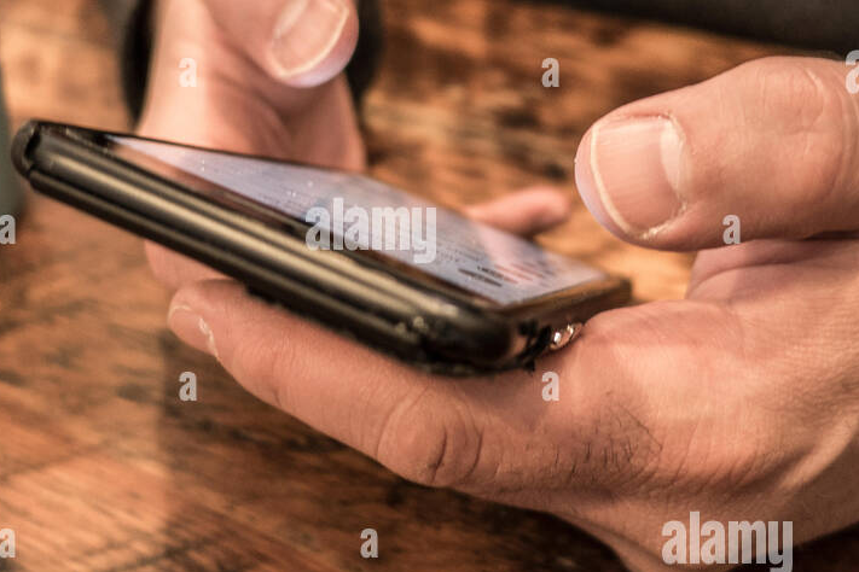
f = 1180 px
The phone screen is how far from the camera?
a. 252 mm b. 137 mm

a

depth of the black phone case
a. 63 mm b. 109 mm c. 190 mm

c

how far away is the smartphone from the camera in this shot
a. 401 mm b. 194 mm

b

